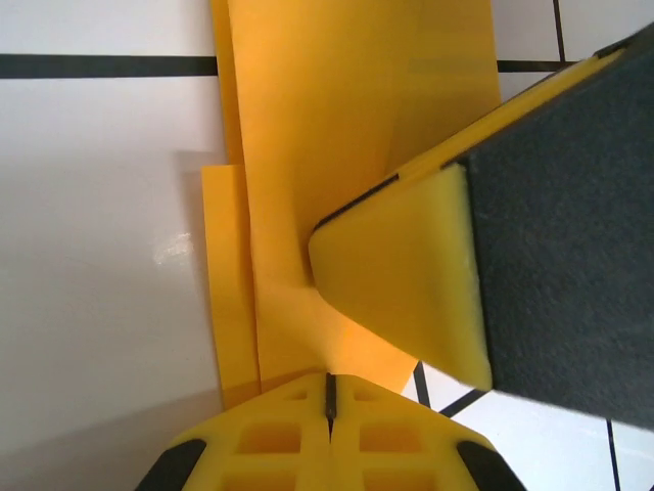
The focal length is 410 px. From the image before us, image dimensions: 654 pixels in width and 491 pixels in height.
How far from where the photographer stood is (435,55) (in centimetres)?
11.5

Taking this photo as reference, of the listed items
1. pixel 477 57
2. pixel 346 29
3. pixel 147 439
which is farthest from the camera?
pixel 477 57

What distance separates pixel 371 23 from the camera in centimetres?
10.2

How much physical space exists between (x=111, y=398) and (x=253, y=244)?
0.038 meters

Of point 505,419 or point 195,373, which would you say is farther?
point 505,419

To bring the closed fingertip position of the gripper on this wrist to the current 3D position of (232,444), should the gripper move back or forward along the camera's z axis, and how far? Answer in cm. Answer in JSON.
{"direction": "back", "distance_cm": 3.0}

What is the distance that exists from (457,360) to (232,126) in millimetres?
62

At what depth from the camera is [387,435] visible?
7.3cm

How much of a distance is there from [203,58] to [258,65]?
1.1 cm

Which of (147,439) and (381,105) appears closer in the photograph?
(147,439)

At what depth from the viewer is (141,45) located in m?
0.075

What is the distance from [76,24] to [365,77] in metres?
0.062

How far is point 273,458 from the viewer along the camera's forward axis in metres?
0.060

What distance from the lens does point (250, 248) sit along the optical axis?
8.3cm

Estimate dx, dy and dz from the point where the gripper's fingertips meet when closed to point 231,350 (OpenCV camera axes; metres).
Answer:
(-0.021, -0.013, -0.011)

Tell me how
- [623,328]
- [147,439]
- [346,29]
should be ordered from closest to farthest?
[623,328] < [147,439] < [346,29]

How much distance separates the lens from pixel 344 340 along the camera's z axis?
0.313 feet

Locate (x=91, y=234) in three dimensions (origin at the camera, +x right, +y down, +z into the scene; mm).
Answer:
(-41, -2, 71)

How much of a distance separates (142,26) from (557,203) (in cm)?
7.7

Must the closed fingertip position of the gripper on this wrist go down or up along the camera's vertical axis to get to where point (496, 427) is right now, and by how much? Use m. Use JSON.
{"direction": "down", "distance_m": 0.024}

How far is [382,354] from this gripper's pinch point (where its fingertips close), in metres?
0.017

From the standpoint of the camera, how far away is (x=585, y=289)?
0.053 metres

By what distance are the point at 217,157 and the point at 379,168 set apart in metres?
0.041

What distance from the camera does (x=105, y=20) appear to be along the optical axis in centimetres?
7.2

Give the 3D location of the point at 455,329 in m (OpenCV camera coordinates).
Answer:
(0.019, 0.012, 0.060)

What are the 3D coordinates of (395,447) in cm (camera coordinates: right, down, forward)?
(1.3, 3.7, 7.4)
